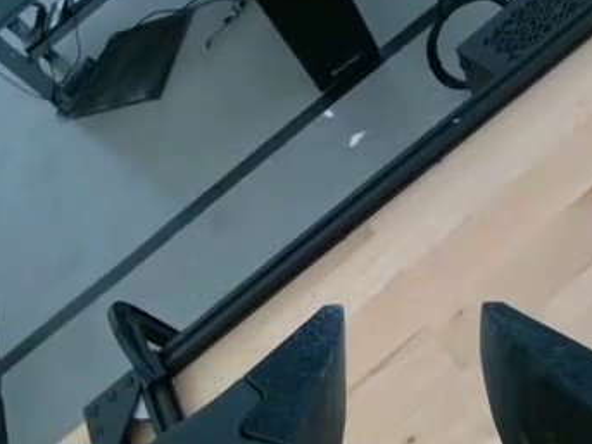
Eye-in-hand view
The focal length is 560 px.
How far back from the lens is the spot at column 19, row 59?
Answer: The camera is 2.45 m from the spot at column 19, row 59.
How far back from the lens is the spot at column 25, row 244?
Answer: The camera is 2.24 m from the spot at column 25, row 244.
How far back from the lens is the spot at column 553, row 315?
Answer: The camera is 0.37 m from the spot at column 553, row 315.
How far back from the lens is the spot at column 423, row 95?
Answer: The camera is 1.65 m from the spot at column 423, row 95.
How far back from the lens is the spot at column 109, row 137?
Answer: The camera is 2.35 m from the spot at column 109, row 137.
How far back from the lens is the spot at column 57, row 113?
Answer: The camera is 2.64 m from the spot at column 57, row 113.
